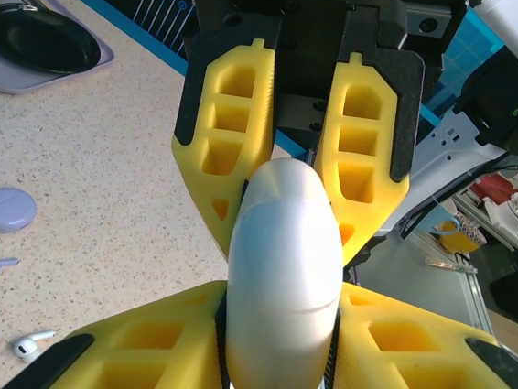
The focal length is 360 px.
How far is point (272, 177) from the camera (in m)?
0.076
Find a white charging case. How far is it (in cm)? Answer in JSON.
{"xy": [283, 261], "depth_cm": 5.9}
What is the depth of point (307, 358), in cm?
6.3
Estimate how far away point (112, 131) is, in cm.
52.7
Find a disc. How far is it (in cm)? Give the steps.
Position in the image: (5, 208)
Opposite edges: (8, 187), (8, 232)
Apparent size = 232 - 187 = 45 px
Physical size ≈ 4.8 cm
Distance = focal length · physical size / apparent size = 360 · 4.8 / 45 = 38.4 cm
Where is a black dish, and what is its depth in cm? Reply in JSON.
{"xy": [35, 37], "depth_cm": 52.7}
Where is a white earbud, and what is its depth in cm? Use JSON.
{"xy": [30, 345], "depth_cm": 31.6}
